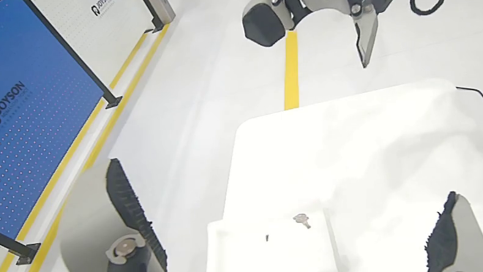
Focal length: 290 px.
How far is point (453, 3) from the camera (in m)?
2.06
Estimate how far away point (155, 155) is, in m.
2.04
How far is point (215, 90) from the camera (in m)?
2.33
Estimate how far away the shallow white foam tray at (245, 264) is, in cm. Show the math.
Physical size: about 25.2 cm
Edge pixels: (207, 264), (331, 240)
Size in the image = sqrt((331 - 207)^2 + (264 - 240)^2) = 126 px
Distance = focal length * physical size / size in the image = 290 * 25.2 / 126 = 58.0 cm
